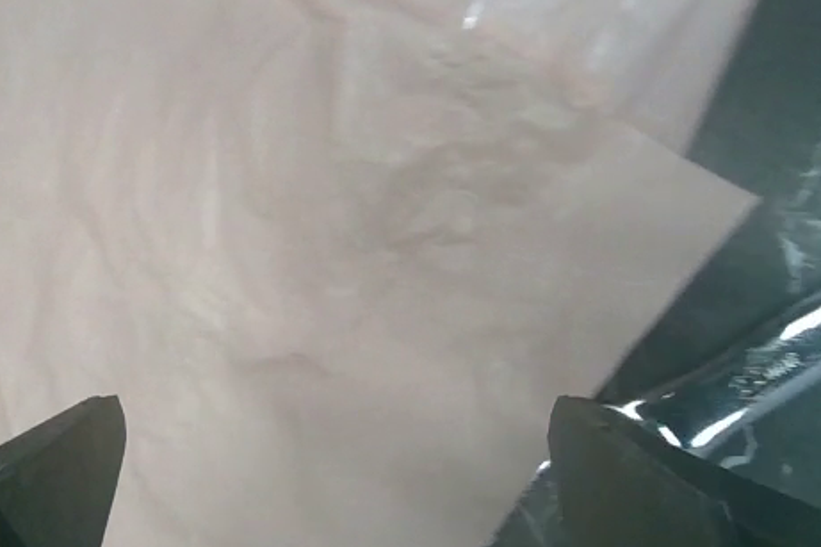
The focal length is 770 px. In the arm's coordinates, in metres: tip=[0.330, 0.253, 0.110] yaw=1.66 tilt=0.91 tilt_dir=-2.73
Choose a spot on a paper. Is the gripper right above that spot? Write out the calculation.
Paper: pixel (314, 218)
Going straight down, the gripper lands at: (413, 384)
Error right in the image: about -0.028 m
Error up in the image: about 0.044 m
Image right, in the arm's axes = (cos(yaw), sin(yaw)) = (cos(1.66), sin(1.66)) = (-0.089, 0.996)
Image up, in the arm's axes = (-sin(yaw), cos(yaw)) = (-0.996, -0.089)
Move = error right * image right + error up * image up = -0.028 * (-0.089, 0.996) + 0.044 * (-0.996, -0.089) = (-0.041, -0.032) m
New position = tip + move = (0.330, 0.253) + (-0.041, -0.032) = (0.289, 0.221) m
Distance to move = sqrt((-0.041)^2 + (-0.032)^2) = 0.052 m
Lined up (within 0.02 m)? 0.052 >= 0.02, so no
